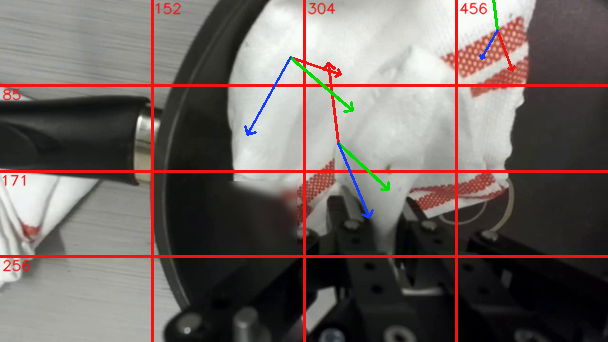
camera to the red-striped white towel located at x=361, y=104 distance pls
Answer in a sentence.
The estimated depth of the red-striped white towel located at x=361, y=104 from the camera is 14.2 centimetres.
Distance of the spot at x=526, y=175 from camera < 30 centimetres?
yes
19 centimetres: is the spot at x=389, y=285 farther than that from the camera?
no
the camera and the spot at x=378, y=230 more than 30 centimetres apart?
no
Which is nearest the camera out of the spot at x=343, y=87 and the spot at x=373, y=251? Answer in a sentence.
The spot at x=343, y=87 and the spot at x=373, y=251 differ in depth, and the closer of them is the spot at x=373, y=251.
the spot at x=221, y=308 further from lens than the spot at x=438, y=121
no
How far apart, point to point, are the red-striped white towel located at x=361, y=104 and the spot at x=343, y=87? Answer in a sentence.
The spot at x=343, y=87 lies at a distance from the red-striped white towel located at x=361, y=104 of about 1.1 centimetres.
